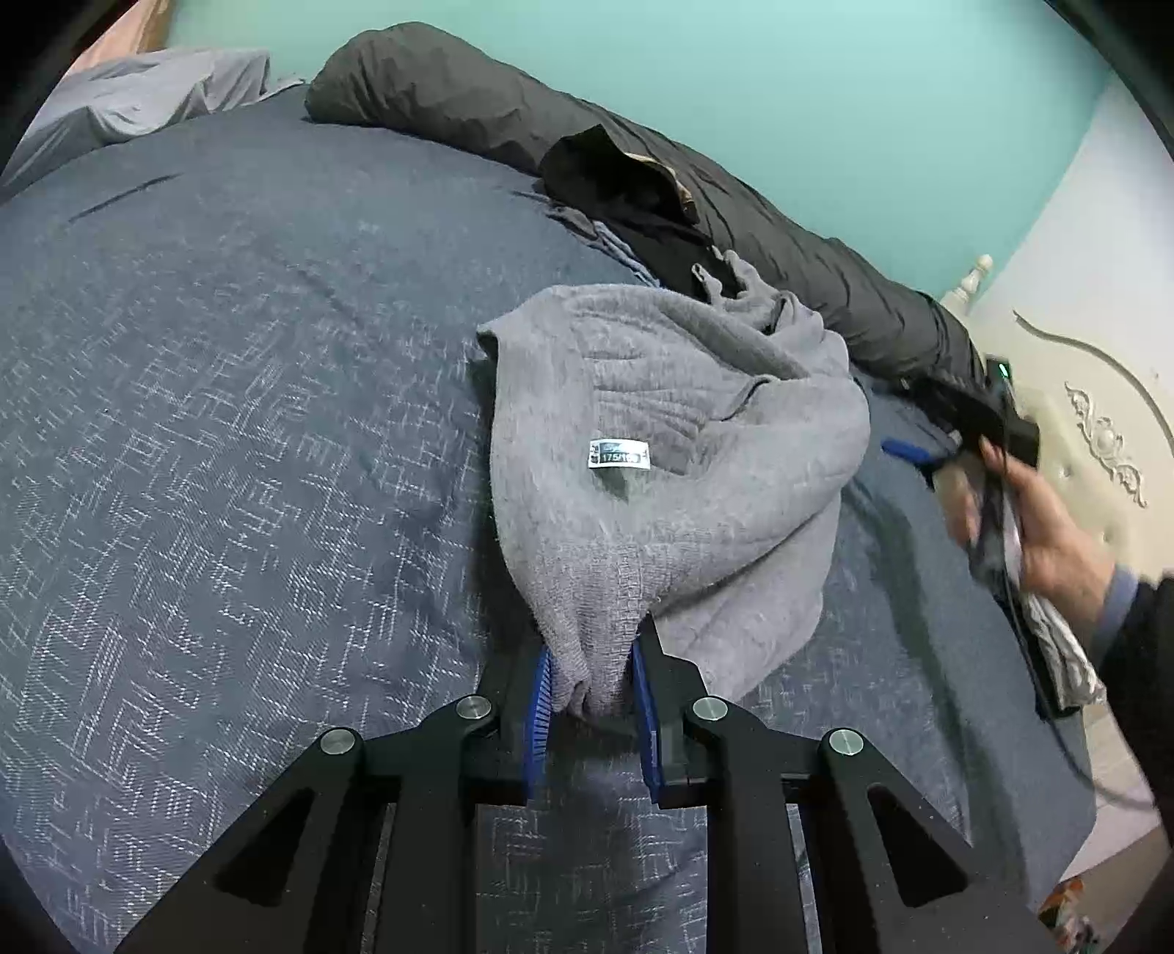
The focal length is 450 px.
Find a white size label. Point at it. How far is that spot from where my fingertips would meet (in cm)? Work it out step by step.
Where the fingertips would meet: at (587, 617), depth ≈ 13.1 cm
White size label: at (609, 452), depth ≈ 15.3 cm
Forward = object depth - fingertip depth = 15.3 - 13.1 = 2.2 cm
Right of the fingertips ≈ 0.7 cm
Down from the fingertips ≈ -5.1 cm
Distance = √(forward² + right² + down²) = √(2.2² + 0.7² + (-5.1)²) = 5.6 cm
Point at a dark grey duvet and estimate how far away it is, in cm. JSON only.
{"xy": [246, 534], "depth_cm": 13.1}
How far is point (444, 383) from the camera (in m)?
0.228
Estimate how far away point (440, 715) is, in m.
0.073
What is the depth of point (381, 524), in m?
0.166
